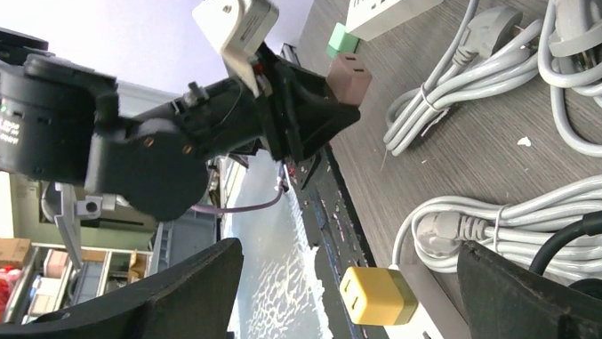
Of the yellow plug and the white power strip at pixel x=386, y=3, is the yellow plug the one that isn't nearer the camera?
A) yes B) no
B) no
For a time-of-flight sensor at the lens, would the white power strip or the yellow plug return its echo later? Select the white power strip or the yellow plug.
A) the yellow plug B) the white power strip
B) the white power strip
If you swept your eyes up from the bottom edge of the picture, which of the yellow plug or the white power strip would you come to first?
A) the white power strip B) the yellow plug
B) the yellow plug
